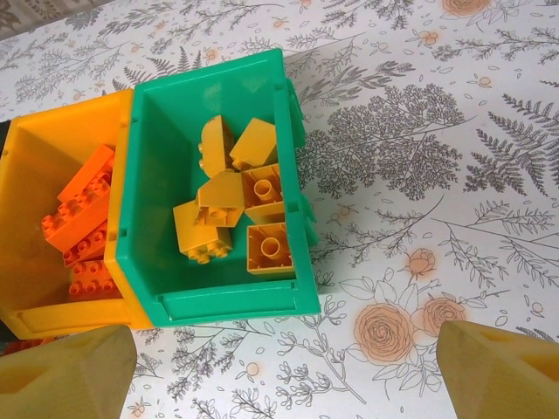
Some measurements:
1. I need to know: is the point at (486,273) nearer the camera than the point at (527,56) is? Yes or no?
Yes
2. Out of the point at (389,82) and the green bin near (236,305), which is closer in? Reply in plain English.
the green bin near (236,305)
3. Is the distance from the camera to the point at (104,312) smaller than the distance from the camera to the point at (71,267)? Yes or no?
Yes
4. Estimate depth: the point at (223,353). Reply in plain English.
I'd estimate 256 mm.
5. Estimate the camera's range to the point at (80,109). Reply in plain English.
Its depth is about 274 mm.
